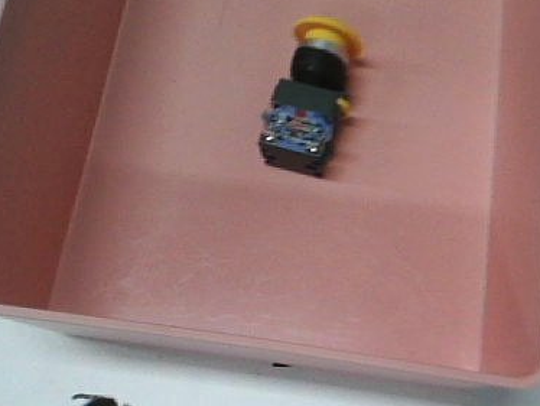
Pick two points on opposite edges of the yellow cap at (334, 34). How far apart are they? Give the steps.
Actual size ≈ 3.7 cm
Edge pixels: (297, 21), (362, 45)
Size in pixels = √((362 − 297)² + (45 − 21)²) = 69 px
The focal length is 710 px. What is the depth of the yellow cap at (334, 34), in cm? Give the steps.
Distance from the camera = focal length × actual size ÷ size in pixels = 710 × 3.7 ÷ 69 = 38.1 cm
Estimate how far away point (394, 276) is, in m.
0.366
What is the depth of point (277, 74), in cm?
40.5
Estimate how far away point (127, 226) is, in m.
0.375
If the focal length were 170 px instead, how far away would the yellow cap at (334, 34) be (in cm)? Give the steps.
Distance from the camera = focal length × actual size ÷ size in pixels = 170 × 3.7 ÷ 69 = 9.1 cm
